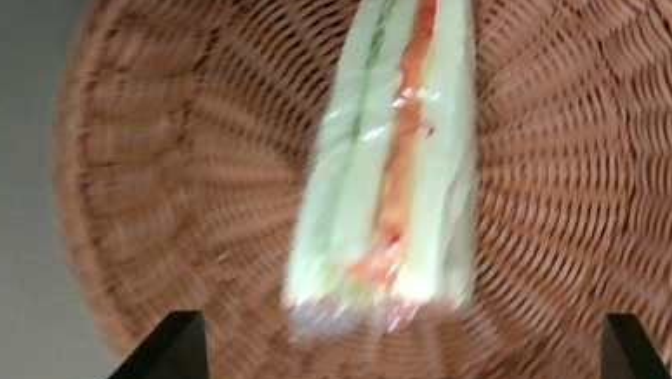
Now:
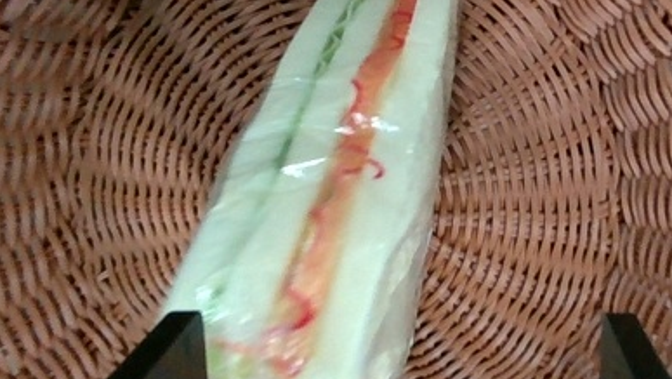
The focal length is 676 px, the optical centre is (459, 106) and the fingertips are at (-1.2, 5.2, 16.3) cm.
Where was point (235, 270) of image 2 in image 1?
[335, 213]
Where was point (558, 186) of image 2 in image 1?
[576, 132]
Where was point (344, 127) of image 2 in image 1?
[398, 101]
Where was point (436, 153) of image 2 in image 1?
[469, 113]
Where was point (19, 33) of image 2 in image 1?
[133, 73]
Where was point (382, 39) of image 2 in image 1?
[415, 31]
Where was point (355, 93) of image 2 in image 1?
[401, 74]
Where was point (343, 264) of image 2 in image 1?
[415, 198]
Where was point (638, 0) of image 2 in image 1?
out of view
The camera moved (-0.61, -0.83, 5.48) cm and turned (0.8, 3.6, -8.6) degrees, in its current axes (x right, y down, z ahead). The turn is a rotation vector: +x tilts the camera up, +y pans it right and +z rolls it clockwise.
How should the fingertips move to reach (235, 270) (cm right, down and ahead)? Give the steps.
Same point in image 1: (335, 213)
Lens distortion: small
Corrected for the turn = (335, 213) rotated by (-0.8, -3.6, 8.6) degrees = (275, 201)
Parallax in y = 201 − 270 = -69 px
Pixels from centre = 201 − 106 = 95 px
Depth = (focal length × move down − pixels from centre × move ahead) ÷ parallax = (676 × (-0.83) − 95 × 5.48) ÷ (-69) = (-561.08 − 520.6) ÷ (-69) = -1081.68 ÷ (-69) = 15.7 cm
Right of the camera = (x − centre x) × depth ÷ focal length = (235 − 459) × 15.7 ÷ 676 = -5.2 cm
Down from the camera = (y − centre y) × depth ÷ focal length = (270 − 106) × 15.7 ÷ 676 = 3.8 cm
Offset = (right, down, depth) − fingertips = (-5.2, 3.8, 15.7) − (-1.2, 5.2, 16.3) = (-4.0, -1.4, -0.6) cm
Is that point where the fingertips would close? maybe
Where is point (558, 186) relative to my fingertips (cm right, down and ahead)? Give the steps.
Same point in image 1: (576, 132)
Lens distortion: small
Corrected for the turn = (576, 132) rotated by (-0.8, -3.6, 8.6) degrees = (527, 155)
Parallax in x = 527 − 558 = -31 px
Pixels from centre = 527 − 459 = 68 px
Depth = (focal length × move right − pixels from centre × move ahead) ÷ parallax = (676 × (-0.61) − 68 × 5.48) ÷ (-31) = (-412.36 − 372.64) ÷ (-31) = -785 ÷ (-31) = 25.3 cm
Right of the camera = (x − centre x) × depth ÷ focal length = (558 − 459) × 25.3 ÷ 676 = 3.7 cm
Down from the camera = (y − centre y) × depth ÷ focal length = (186 − 106) × 25.3 ÷ 676 = 3.0 cm
Offset = (right, down, depth) − fingertips = (3.7, 3.0, 25.3) − (-1.2, 5.2, 16.3) = (4.9, -2.2, 9.0) cm
Is that point where the fingertips would close? no
